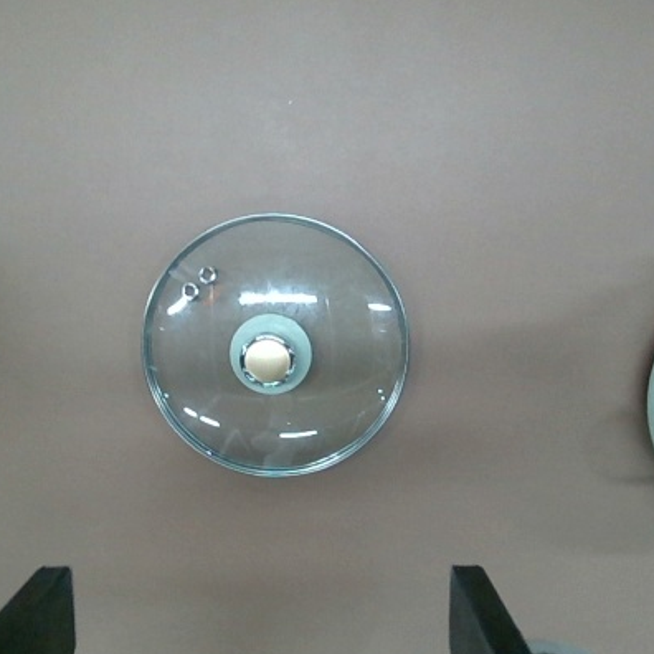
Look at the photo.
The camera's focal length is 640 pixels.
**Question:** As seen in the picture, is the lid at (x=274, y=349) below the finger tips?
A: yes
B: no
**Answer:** B

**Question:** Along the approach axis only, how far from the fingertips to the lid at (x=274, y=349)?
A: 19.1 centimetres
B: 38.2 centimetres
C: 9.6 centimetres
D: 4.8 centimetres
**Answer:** B

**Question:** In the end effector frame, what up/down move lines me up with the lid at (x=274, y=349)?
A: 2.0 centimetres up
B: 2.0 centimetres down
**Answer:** A

